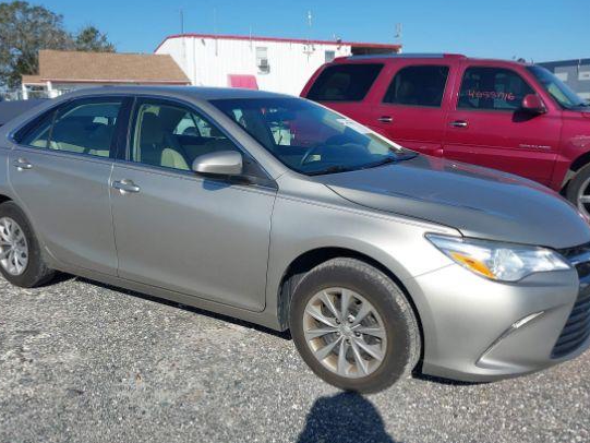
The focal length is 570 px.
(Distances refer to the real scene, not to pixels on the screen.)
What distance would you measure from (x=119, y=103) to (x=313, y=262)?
6.06 ft

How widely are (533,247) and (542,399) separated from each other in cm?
90

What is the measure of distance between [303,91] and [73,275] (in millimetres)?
4139

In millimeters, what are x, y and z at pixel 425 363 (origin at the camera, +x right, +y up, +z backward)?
(658, -716, -2846)

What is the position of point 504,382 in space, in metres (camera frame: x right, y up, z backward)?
(1.18, -0.91, -3.21)

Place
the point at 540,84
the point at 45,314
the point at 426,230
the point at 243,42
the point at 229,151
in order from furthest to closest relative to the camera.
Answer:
1. the point at 243,42
2. the point at 540,84
3. the point at 45,314
4. the point at 229,151
5. the point at 426,230

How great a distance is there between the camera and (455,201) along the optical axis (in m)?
2.99

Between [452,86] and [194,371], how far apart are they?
472 cm

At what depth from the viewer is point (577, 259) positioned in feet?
9.37

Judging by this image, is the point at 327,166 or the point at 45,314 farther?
the point at 45,314

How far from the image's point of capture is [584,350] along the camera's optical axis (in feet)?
9.67

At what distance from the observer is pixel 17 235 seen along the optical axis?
14.5ft

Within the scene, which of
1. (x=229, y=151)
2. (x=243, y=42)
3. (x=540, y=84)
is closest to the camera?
(x=229, y=151)

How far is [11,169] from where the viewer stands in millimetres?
4305

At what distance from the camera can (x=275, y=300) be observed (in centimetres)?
321

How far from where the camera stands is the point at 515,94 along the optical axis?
20.9 ft

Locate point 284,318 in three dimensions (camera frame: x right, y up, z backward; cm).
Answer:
(-6, -56, -329)

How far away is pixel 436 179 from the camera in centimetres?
341

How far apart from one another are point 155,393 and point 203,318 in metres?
0.98

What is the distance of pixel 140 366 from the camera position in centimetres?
340

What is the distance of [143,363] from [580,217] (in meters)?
2.72

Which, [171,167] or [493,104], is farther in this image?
[493,104]
